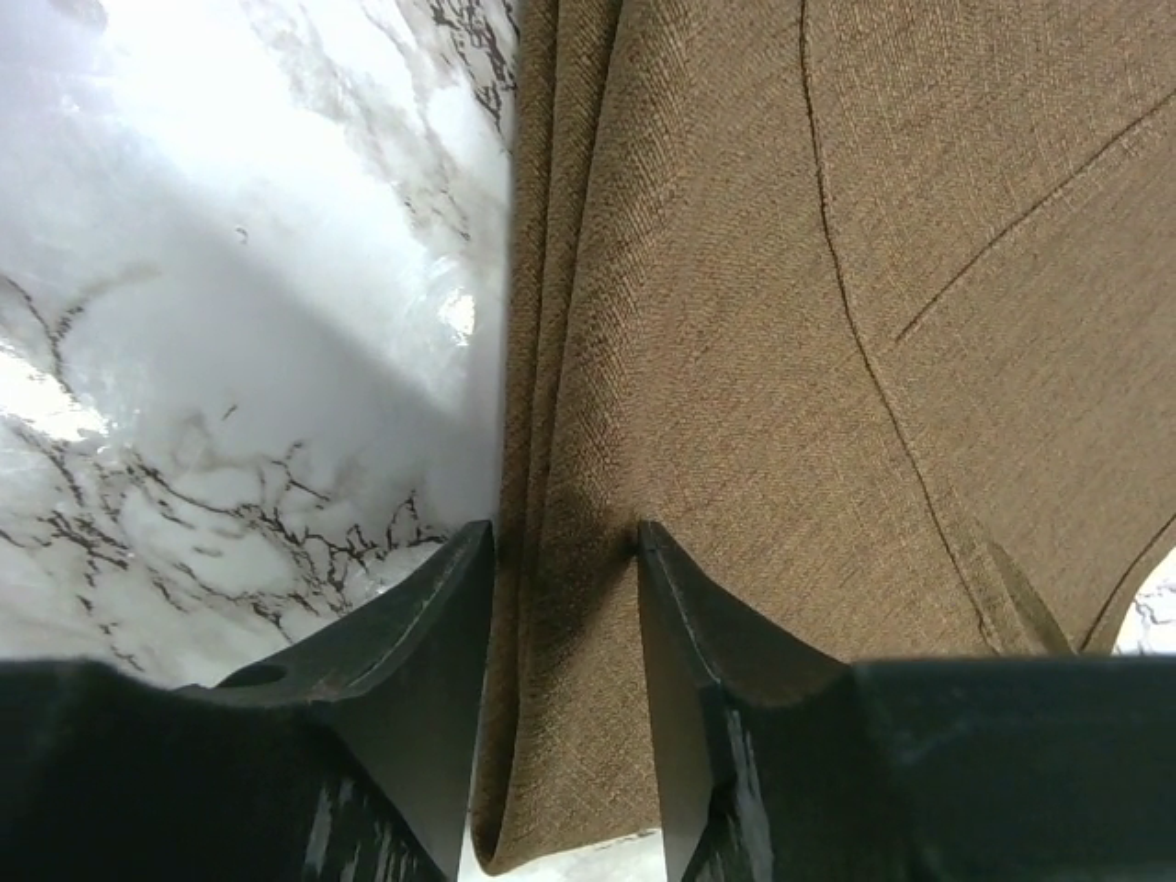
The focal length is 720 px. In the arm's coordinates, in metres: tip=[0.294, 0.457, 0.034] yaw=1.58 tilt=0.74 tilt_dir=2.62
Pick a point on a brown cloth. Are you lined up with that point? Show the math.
Brown cloth: pixel (842, 304)
Spot straight below the gripper: (563, 540)
Error right in the picture ≈ 0.073 m
Error up in the picture ≈ 0.045 m
Picture right, in the arm's axes = (cos(yaw), sin(yaw)) = (cos(1.58), sin(1.58)) = (-0.009, 1.000)
Picture up, in the arm's axes = (-sin(yaw), cos(yaw)) = (-1.000, -0.009)
Move = error right × picture right + error up × picture up = 0.073 × (-0.009, 1.000) + 0.045 × (-1.000, -0.009) = (-0.046, 0.073) m
New position = tip + move = (0.294, 0.457) + (-0.046, 0.073) = (0.248, 0.530) m
Distance to move = √((-0.046)² + 0.073²) = 0.086 m
Lined up (within 0.02 m)? 0.086 ≥ 0.02, so no
